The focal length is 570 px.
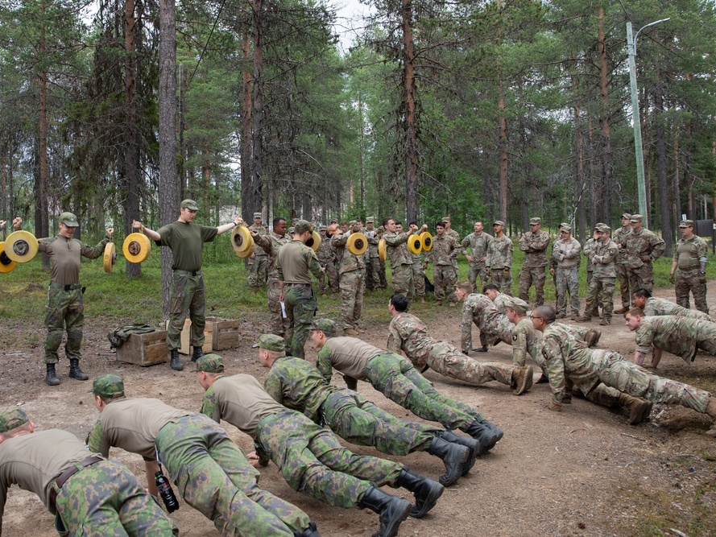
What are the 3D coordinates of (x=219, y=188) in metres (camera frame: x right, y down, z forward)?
(-9.36, -5.38, 38.67)

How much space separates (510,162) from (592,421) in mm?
26778

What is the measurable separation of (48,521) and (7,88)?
25.4 meters

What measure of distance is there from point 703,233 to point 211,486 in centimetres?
2821

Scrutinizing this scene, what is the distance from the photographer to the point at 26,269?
2019 centimetres

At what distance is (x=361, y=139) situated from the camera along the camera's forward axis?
41.8 metres

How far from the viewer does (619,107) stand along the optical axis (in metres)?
26.8

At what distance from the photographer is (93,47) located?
50.7ft

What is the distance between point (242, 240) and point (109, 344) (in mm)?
3108

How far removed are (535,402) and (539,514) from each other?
9.56ft

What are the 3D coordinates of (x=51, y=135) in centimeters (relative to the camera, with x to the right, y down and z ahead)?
(-1268, -549, 2357)

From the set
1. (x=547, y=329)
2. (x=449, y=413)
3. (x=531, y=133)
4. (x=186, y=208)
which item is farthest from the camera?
(x=531, y=133)

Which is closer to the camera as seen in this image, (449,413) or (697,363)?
(449,413)

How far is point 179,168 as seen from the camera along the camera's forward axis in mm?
18635

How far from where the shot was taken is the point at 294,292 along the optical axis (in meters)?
8.93

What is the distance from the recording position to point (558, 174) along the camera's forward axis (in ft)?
93.1

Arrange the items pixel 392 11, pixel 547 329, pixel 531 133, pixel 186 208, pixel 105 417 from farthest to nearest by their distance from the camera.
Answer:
pixel 531 133 → pixel 392 11 → pixel 186 208 → pixel 547 329 → pixel 105 417

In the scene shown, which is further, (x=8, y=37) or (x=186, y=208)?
(x=8, y=37)

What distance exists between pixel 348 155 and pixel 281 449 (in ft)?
109

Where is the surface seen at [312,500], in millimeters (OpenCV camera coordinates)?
(-407, 2055, 5081)

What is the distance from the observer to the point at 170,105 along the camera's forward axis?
10849 mm

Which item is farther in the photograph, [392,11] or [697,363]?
[392,11]

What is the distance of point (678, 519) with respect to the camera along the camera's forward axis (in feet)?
15.1
